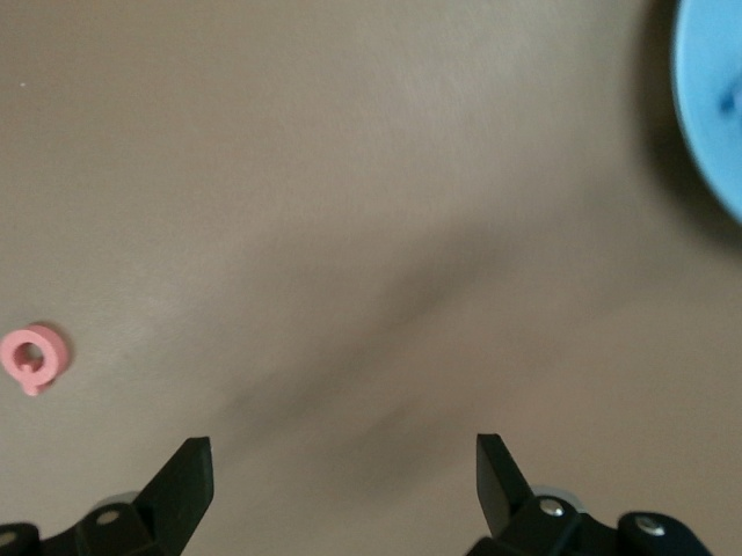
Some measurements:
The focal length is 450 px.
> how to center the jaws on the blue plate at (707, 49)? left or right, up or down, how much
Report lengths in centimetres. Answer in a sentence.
The alignment correction needed for the blue plate in the gripper's own frame is 16.1 cm right and 15.8 cm up.
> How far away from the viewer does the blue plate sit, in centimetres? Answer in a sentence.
Along the camera's viewing axis, the blue plate is 19.9 cm out.
